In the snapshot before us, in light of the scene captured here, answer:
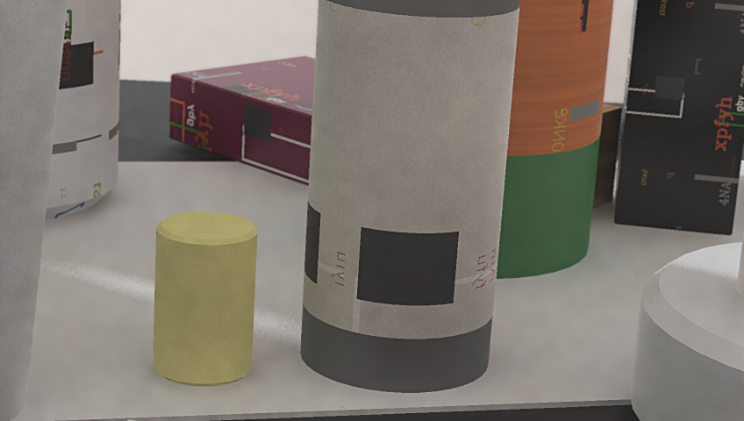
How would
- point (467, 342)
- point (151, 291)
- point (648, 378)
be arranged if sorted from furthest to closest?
1. point (151, 291)
2. point (467, 342)
3. point (648, 378)

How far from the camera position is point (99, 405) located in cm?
42.7

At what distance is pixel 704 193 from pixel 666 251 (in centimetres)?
3.2

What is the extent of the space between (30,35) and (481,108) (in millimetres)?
116

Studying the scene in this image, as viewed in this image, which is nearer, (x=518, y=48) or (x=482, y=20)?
(x=482, y=20)

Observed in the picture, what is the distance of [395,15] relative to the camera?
419 millimetres

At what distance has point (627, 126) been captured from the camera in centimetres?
59.5

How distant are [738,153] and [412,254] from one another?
19.7 centimetres

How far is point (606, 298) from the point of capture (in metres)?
0.529

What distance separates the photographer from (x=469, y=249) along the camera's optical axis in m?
0.442

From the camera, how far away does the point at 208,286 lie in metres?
0.434

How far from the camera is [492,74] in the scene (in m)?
0.431

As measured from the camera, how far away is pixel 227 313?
438 mm

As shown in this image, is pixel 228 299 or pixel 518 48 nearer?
pixel 228 299

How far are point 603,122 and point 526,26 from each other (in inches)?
4.18

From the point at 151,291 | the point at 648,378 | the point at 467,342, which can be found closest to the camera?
the point at 648,378

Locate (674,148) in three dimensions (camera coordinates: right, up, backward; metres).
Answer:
(0.104, 0.021, -0.595)

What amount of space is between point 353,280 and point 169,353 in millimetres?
51

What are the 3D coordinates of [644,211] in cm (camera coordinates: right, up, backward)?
(9.5, 0.0, -60.3)

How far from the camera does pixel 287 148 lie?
0.633 meters

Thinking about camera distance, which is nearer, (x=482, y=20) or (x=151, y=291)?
(x=482, y=20)

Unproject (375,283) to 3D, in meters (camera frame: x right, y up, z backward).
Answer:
(0.001, -0.019, -0.439)

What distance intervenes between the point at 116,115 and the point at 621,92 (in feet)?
9.141
